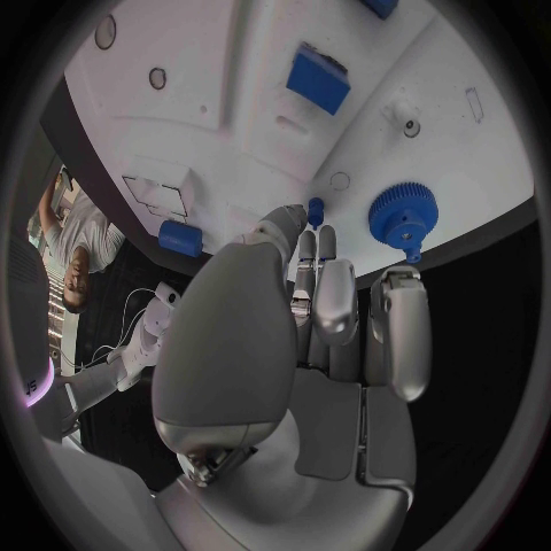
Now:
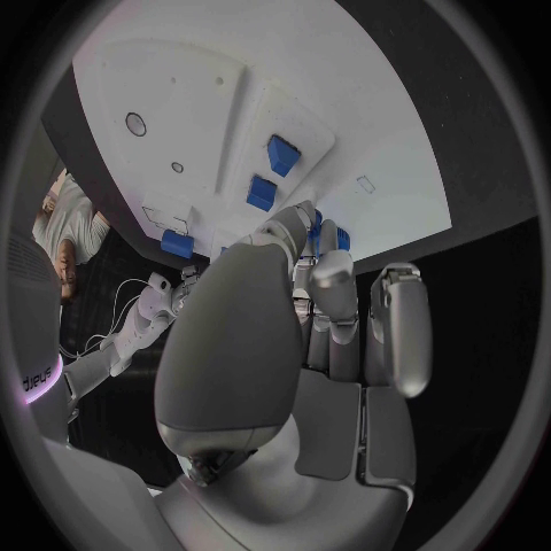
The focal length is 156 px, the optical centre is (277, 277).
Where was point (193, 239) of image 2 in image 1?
[200, 231]
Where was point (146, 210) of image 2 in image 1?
[128, 182]
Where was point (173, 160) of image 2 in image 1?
[152, 66]
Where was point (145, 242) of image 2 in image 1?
[152, 245]
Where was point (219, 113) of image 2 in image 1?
out of view
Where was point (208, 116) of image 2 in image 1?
out of view
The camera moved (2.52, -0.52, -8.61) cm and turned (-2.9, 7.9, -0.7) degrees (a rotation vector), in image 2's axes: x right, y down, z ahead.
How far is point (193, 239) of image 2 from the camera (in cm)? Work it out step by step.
In image 1: (200, 231)
Lens distortion: too large to triangulate
Estimated depth ~ 26.7 cm
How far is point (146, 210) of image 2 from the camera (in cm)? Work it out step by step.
In image 1: (128, 182)
Lens distortion: too large to triangulate
Estimated depth ~ 15.8 cm
